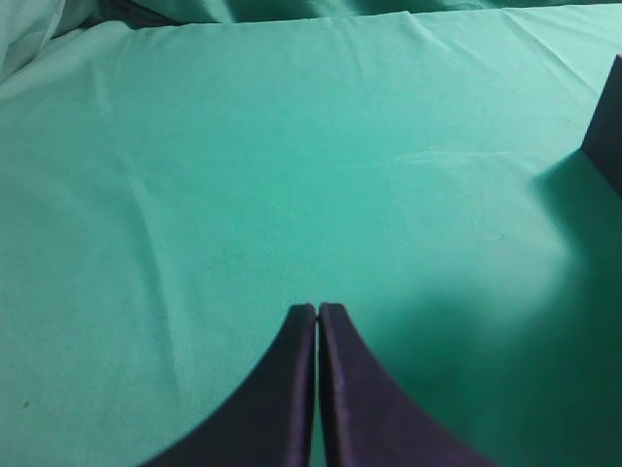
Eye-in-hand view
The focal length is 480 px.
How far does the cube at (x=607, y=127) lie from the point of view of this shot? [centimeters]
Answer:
about 34.0 centimeters
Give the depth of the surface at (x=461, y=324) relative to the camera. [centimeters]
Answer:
about 26.7 centimeters
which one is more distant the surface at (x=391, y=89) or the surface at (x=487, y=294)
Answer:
the surface at (x=391, y=89)
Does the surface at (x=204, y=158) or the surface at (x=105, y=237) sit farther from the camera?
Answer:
the surface at (x=204, y=158)
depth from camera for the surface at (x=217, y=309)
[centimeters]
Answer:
about 28.3 centimeters
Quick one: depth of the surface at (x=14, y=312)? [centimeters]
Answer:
about 28.9 centimeters
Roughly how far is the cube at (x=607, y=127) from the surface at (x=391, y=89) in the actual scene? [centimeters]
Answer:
about 18.1 centimeters
